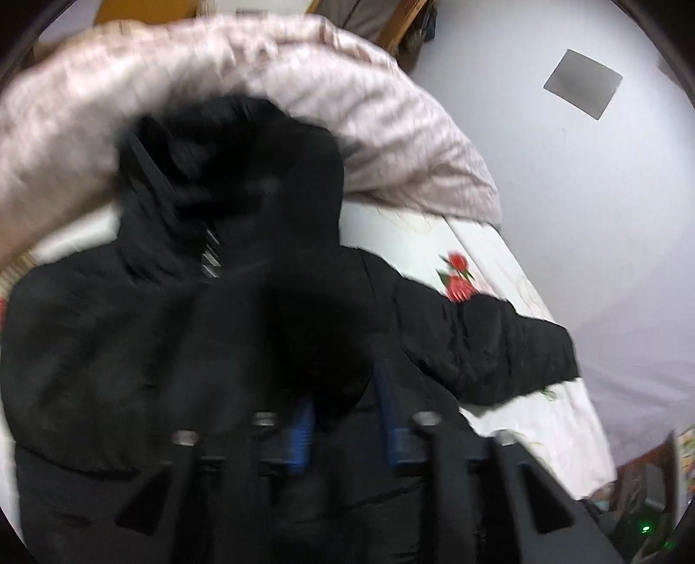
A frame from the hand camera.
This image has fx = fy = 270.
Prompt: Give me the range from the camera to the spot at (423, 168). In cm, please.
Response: 42.1 centimetres

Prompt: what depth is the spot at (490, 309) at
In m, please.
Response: 0.308 metres

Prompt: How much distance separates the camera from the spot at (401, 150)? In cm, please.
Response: 38.9 centimetres

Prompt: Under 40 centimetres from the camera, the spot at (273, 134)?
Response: Yes

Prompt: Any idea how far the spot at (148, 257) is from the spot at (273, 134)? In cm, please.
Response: 18.0 centimetres

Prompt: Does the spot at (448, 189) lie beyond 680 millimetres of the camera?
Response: No

